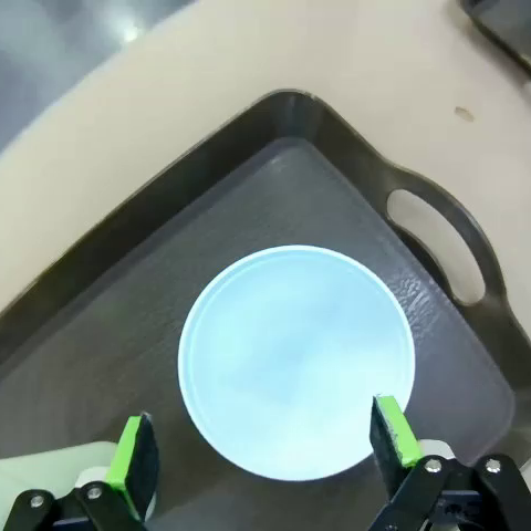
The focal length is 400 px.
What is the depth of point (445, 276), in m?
0.224
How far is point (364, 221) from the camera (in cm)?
24.5
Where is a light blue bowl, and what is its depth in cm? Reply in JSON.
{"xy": [295, 358], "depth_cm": 18.6}
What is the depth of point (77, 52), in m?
1.404
